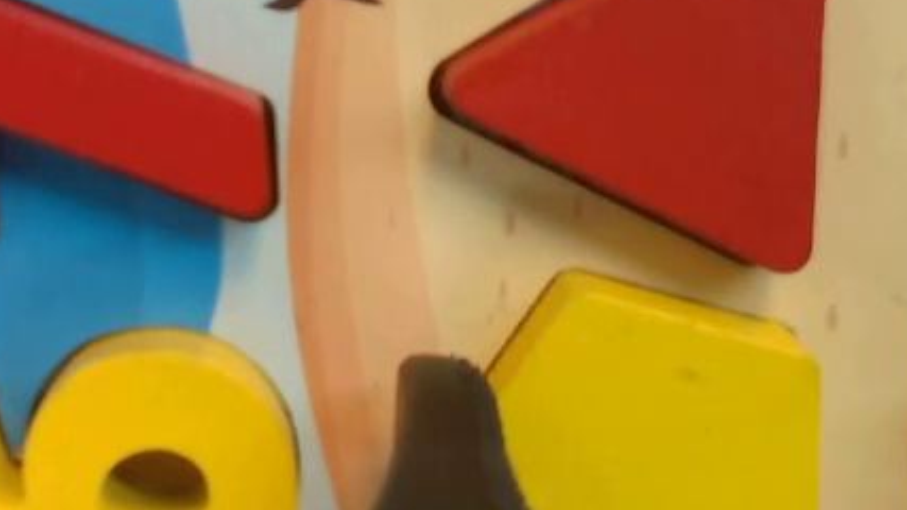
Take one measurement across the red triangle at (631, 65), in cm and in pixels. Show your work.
Real size ~ 3.2 cm
Edge pixels: (455, 55), (821, 77)
Size in pixels = sqrt((821 - 455)**2 + (77 - 55)**2) = 367 px
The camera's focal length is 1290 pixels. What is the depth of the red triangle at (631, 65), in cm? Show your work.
Depth = focal length * real size / size in pixels = 1290 * 3.2 / 367 = 11.2 cm
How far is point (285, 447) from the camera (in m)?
0.122
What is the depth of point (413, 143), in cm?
12.2
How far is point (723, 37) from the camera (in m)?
0.114
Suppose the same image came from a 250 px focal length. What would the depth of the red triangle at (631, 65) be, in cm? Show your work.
Depth = focal length * real size / size in pixels = 250 * 3.2 / 367 = 2.2 cm
